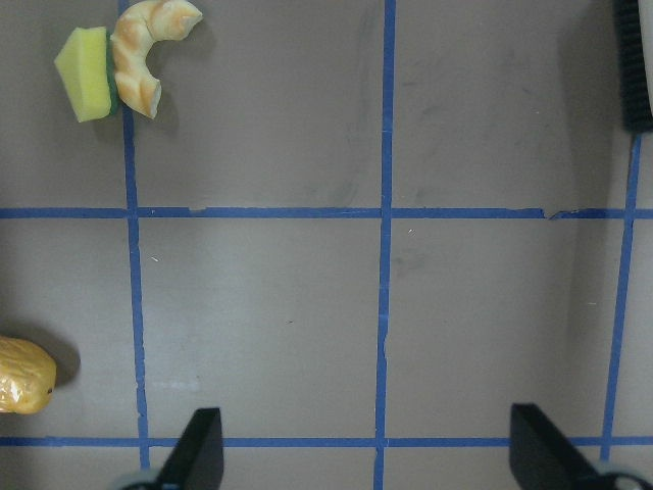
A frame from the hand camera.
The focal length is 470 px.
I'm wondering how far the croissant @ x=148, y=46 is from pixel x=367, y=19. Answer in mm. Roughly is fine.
197mm
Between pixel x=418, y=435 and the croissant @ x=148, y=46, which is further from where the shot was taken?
Pixel x=418, y=435
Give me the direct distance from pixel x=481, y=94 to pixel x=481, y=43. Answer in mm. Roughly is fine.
46mm
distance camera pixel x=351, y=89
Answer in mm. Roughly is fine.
439mm
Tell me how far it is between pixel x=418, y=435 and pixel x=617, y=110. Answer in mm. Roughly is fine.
375mm
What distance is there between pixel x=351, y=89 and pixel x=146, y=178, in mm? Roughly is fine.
211mm
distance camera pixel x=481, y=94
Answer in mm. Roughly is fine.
442mm
